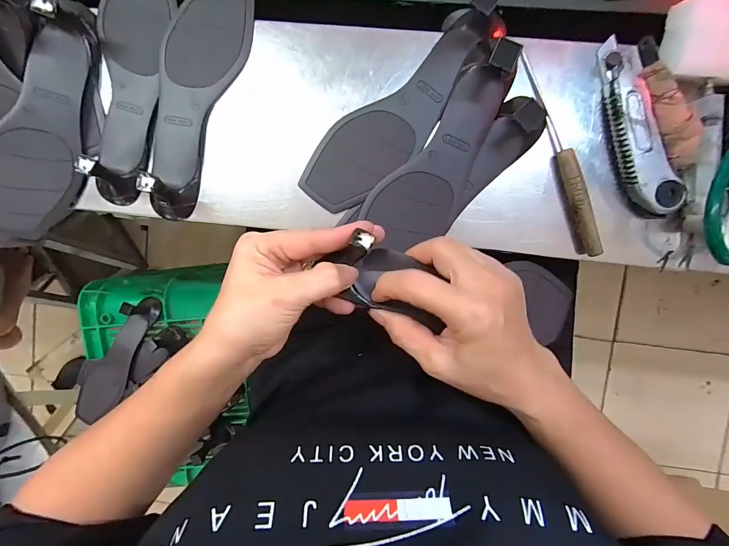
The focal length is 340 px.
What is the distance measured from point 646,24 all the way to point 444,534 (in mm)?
443

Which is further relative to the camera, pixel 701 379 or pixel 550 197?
pixel 701 379

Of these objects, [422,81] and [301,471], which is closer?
[301,471]

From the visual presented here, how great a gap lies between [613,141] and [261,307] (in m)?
0.344

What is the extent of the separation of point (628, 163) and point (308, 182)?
0.980ft

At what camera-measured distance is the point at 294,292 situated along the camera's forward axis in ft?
0.725

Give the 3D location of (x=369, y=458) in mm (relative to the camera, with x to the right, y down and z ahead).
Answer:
(3, 106, 197)

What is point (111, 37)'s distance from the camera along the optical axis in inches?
13.02

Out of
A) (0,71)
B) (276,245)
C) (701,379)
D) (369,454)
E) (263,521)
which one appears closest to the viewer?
(263,521)

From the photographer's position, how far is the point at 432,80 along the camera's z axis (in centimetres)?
31.5

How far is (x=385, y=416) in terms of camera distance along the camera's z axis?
22.9 centimetres

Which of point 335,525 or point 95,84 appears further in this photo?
point 95,84

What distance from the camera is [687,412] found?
121.1 centimetres

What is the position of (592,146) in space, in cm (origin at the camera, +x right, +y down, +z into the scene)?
(21.7, -12.1, 32.5)

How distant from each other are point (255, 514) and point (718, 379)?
5.022 feet

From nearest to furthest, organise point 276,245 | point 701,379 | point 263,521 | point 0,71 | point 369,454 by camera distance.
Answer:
point 263,521 → point 369,454 → point 276,245 → point 0,71 → point 701,379

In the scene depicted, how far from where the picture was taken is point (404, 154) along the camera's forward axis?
32.5cm

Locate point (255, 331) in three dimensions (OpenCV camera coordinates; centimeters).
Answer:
(-6.9, 3.7, 21.8)

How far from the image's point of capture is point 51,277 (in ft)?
3.746

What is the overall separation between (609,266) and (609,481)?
111.5 centimetres

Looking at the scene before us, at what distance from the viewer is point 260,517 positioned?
17.2 centimetres

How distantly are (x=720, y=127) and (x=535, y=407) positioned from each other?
295 millimetres

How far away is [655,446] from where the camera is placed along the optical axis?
1281mm
